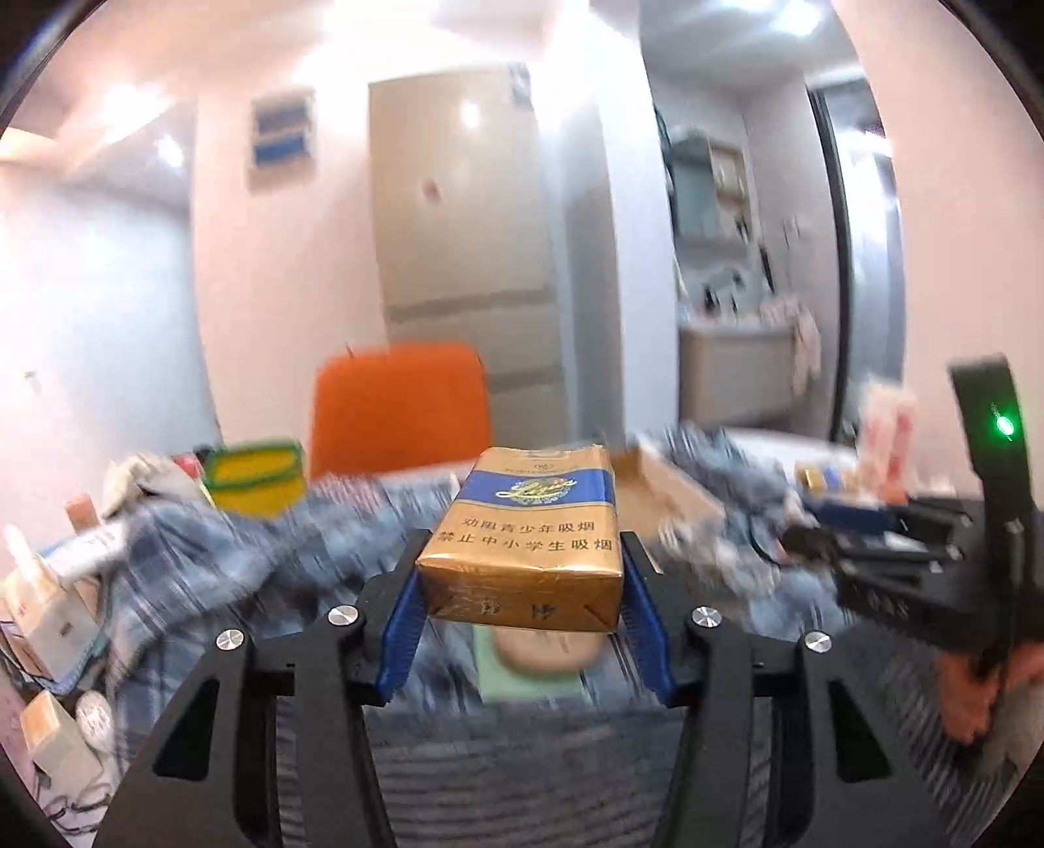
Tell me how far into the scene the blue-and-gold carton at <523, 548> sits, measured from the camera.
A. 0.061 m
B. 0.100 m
B.
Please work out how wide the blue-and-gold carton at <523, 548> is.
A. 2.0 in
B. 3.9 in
A.
